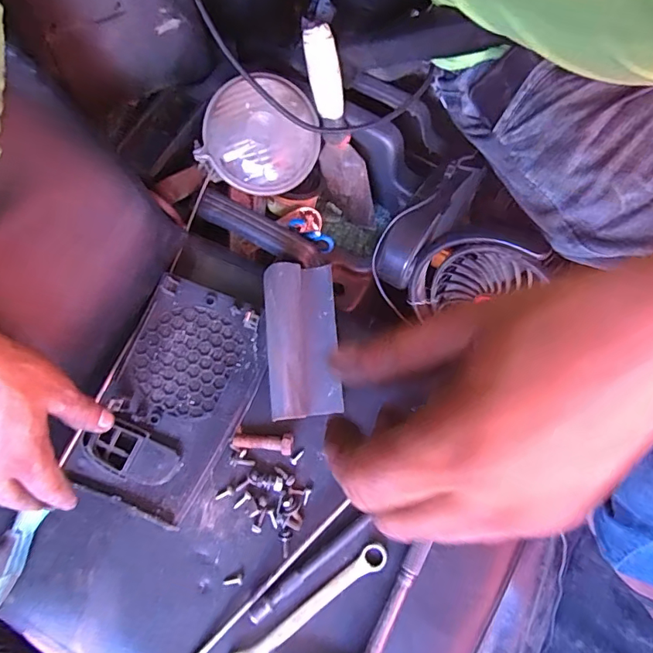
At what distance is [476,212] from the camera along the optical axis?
0.57 metres

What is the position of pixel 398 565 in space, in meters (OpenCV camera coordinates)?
(0.063, 0.209, 0.416)

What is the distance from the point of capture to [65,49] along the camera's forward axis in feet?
1.57

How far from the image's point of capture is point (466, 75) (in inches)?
16.89

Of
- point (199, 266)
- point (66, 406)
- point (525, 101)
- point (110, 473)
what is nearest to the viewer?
point (66, 406)

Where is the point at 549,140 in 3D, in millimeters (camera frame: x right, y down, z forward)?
(177, -147, 384)

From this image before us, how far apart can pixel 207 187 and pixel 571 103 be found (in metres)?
0.34

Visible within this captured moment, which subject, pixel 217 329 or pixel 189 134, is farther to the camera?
pixel 189 134

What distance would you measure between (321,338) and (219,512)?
0.604ft

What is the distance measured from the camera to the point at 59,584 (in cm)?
40.5

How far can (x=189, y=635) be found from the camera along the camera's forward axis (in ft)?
1.32

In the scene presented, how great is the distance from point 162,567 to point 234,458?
0.359 feet

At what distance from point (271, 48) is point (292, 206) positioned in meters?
0.33

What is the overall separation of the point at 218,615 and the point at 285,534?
86 mm

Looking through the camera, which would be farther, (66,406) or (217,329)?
(217,329)

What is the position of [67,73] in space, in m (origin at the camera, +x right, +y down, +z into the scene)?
(-0.266, -0.260, 0.494)

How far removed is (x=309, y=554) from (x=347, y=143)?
398 mm

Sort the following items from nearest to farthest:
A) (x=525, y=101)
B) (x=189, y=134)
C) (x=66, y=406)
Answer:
(x=66, y=406) < (x=525, y=101) < (x=189, y=134)

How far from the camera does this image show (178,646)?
0.40 metres

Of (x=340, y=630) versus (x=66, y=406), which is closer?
(x=66, y=406)

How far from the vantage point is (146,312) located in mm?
455

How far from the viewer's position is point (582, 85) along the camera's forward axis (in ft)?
1.17

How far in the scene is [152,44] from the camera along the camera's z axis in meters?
0.51
